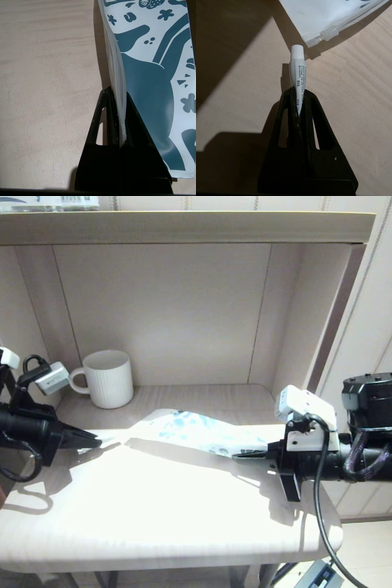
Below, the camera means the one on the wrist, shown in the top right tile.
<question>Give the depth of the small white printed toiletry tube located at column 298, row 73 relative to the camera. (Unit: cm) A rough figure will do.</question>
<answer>12 centimetres.</answer>
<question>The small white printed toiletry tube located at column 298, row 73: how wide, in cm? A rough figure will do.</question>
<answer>1 centimetre.</answer>
